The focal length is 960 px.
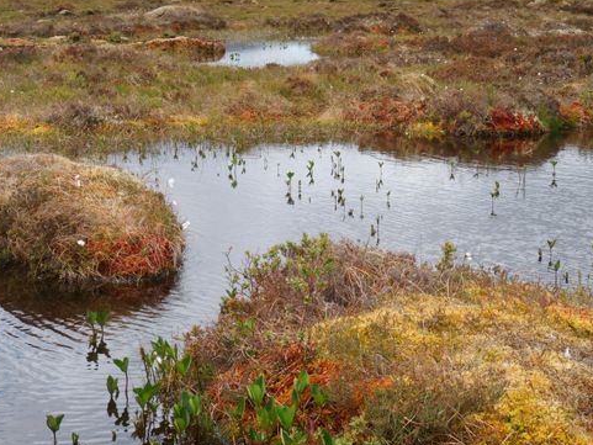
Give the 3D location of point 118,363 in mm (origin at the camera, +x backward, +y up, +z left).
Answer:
(-11832, -1678, 2143)

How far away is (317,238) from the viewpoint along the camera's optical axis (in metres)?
19.3

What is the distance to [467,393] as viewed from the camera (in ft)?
34.6

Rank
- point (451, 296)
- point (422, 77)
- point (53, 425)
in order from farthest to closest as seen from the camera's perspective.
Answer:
point (422, 77), point (451, 296), point (53, 425)

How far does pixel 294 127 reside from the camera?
107 feet

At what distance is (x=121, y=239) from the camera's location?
17.4 meters

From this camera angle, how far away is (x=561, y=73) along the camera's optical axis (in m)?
40.6

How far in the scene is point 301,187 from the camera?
950 inches

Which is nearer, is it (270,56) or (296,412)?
(296,412)

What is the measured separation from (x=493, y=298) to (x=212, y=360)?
4.14m

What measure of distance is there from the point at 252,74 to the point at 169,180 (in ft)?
69.1

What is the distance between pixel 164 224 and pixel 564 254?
7.63 metres

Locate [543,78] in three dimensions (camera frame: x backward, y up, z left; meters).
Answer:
(-39.18, 6.00, -10.26)

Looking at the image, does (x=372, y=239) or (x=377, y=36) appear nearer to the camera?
(x=372, y=239)

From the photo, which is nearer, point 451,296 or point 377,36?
point 451,296

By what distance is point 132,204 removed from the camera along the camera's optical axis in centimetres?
1879

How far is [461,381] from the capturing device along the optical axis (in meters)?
10.9

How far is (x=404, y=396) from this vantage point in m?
10.6

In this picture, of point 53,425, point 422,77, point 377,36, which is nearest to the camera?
point 53,425

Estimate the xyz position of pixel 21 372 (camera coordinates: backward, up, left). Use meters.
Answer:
(-13.41, -2.03, 3.75)

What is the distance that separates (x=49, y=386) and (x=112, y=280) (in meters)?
4.12

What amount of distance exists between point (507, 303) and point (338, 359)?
3.08m

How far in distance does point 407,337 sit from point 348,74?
3026 cm
